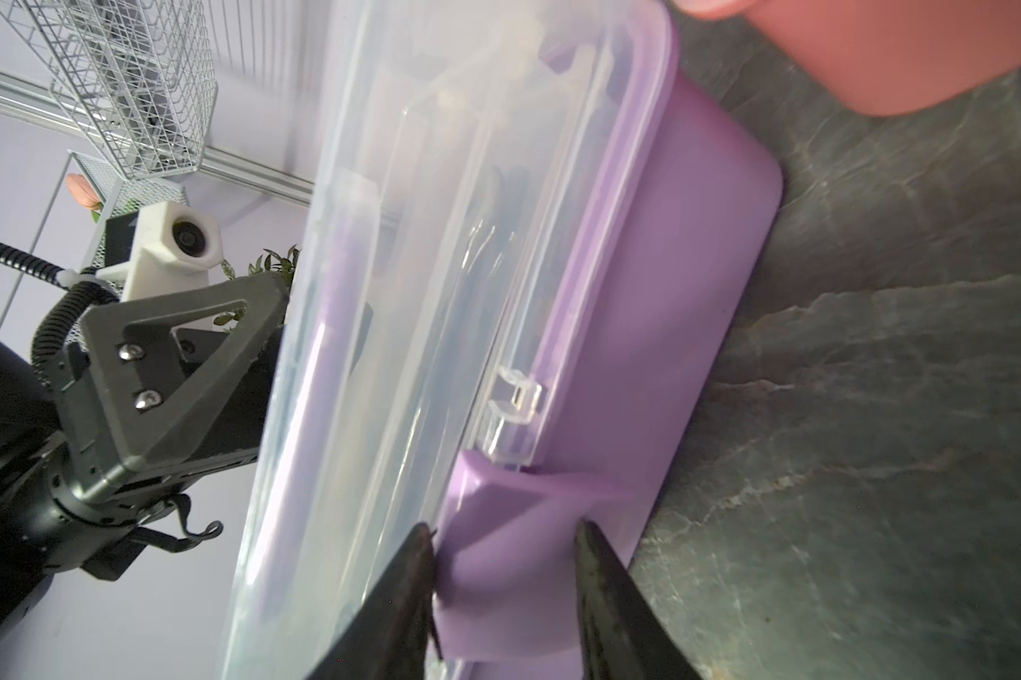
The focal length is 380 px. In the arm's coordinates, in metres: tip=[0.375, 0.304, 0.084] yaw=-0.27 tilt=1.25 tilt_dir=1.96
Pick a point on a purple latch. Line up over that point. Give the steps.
Purple latch: pixel (515, 499)
Spot straight below the gripper: (686, 540)
Gap right in the image ≈ 0.015 m (as if seen from straight overhead; perspective puts the point's pixel left of the landing spot)
Gap up in the image ≈ 0.012 m
Image right, in the arm's axes = (cos(yaw), sin(yaw)) = (cos(-0.27), sin(-0.27)) = (0.964, -0.267)
Image up, in the arm's axes = (-sin(yaw), cos(yaw)) = (0.267, 0.964)
Move = gap right × image right + gap up × image up = 0.015 × (0.964, -0.267) + 0.012 × (0.267, 0.964) = (0.018, 0.008) m
Target = tip + move = (0.375, 0.304) + (0.018, 0.008) = (0.393, 0.312) m
Distance to move = √(0.018² + 0.008²) = 0.01970 m
Lined up before moving (within 0.02 m)? 0.01970 < 0.02, so yes
